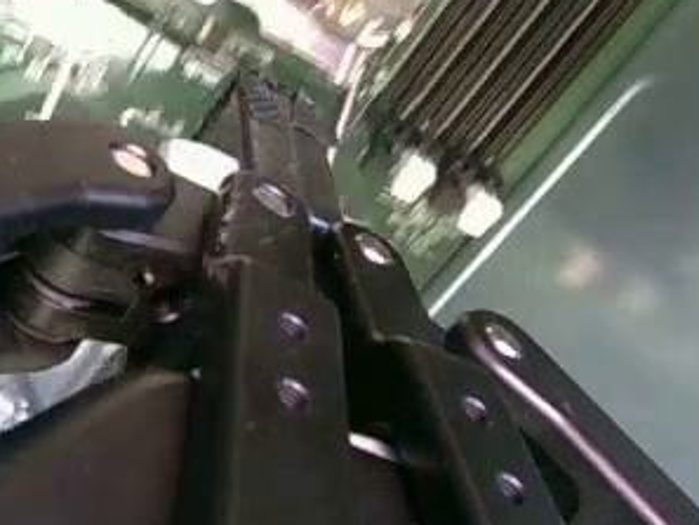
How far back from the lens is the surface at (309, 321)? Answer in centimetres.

9.7 centimetres

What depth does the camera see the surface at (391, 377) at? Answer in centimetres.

10.3 centimetres

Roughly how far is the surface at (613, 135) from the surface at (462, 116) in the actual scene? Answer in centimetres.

3.5 centimetres

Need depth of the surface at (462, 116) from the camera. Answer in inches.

9.2 inches

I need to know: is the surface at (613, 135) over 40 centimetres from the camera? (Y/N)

N

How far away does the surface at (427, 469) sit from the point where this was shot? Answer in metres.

0.091 metres

